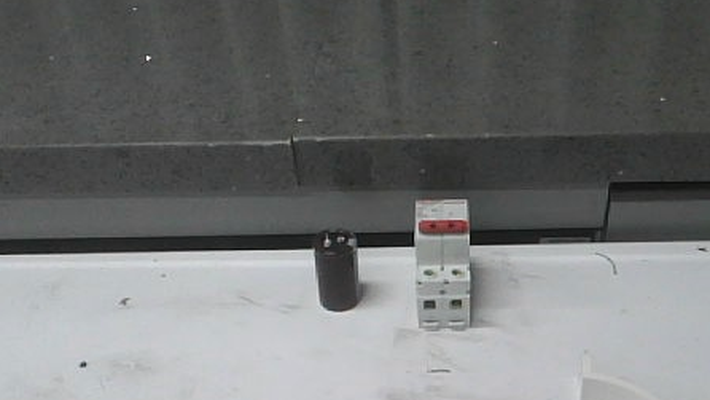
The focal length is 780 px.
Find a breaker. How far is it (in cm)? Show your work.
Pixel: (440, 236)
Endpoints: (440, 199), (445, 327)
Span in pixels = sqrt((445 - 440)^2 + (327 - 199)^2) = 128 px
True span: about 8.5 cm
Depth = focal length * true span / span in pixels = 780 * 8.5 / 128 = 51.8 cm
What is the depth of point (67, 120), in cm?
58.4
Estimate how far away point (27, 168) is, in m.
0.56
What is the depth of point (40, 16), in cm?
76.2
